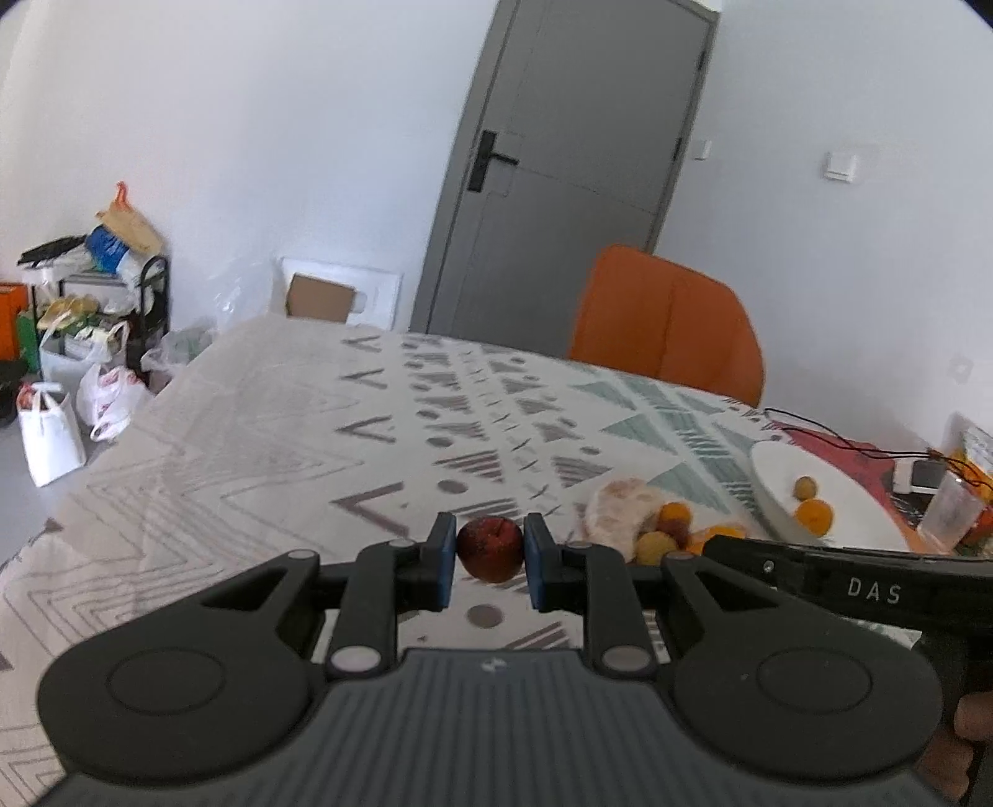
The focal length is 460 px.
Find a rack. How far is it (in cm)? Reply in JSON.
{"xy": [159, 300], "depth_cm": 138.7}
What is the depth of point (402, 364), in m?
0.44
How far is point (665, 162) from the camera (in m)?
1.57
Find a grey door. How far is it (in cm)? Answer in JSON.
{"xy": [559, 156], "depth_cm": 150.6}
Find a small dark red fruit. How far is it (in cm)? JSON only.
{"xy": [491, 547], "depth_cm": 12.6}
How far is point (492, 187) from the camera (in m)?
1.53
